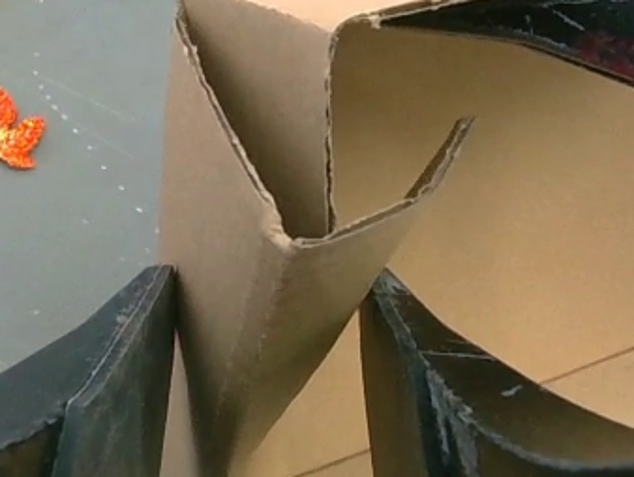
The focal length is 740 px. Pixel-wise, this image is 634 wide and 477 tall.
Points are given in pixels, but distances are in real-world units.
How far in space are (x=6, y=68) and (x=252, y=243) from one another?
31.8 cm

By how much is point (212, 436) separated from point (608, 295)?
206mm

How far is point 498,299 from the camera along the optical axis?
0.246 m

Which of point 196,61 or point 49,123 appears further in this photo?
point 49,123

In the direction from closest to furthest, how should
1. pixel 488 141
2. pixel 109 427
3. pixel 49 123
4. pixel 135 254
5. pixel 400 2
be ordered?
pixel 109 427
pixel 400 2
pixel 488 141
pixel 135 254
pixel 49 123

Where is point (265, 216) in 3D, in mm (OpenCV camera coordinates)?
(-7, -3, 97)

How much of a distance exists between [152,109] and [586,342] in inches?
9.12

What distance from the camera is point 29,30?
1.273ft

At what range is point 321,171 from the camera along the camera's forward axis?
10.0 centimetres

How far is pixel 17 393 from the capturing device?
0.272 ft

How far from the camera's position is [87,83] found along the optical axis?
0.373m

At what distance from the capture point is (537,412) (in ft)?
0.263

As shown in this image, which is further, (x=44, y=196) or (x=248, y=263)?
(x=44, y=196)

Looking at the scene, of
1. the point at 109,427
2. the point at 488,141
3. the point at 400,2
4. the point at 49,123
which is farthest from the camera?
the point at 49,123

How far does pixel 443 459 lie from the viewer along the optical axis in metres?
0.079

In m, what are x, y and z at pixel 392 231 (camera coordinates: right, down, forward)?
(0.011, -0.001, 0.108)

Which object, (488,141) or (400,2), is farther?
(488,141)

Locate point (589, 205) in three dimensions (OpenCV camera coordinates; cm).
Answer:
(8.6, -1.1, 23.8)

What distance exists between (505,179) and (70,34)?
0.286 meters

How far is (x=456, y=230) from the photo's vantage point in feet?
0.686

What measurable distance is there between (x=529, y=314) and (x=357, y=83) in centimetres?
13.6

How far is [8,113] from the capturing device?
334mm

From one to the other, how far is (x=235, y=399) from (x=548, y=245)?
0.153 metres
